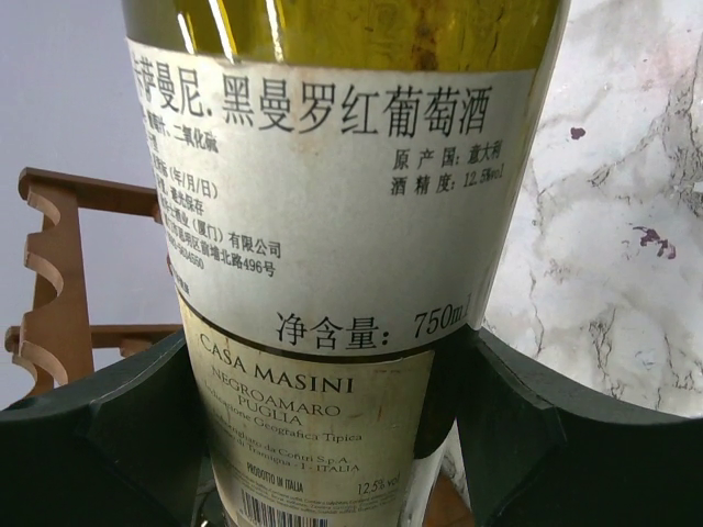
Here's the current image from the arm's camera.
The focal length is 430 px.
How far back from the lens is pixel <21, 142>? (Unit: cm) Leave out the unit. 55.9
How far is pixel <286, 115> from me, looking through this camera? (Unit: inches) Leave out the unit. 2.1
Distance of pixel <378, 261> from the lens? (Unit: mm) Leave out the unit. 67
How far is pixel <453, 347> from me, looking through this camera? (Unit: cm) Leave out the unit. 9.0
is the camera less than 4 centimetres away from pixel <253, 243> no
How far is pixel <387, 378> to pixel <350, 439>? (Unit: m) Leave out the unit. 0.017
